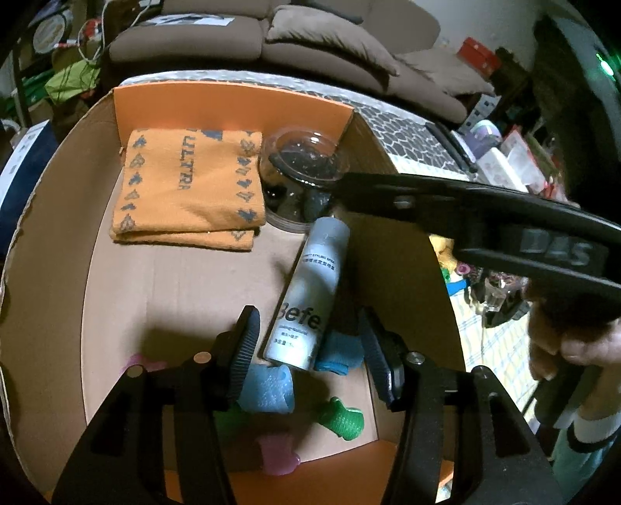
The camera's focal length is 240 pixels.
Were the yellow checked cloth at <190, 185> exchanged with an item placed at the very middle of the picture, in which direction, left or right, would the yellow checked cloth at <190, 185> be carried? Right
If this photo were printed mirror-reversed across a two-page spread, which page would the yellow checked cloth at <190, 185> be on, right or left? Right
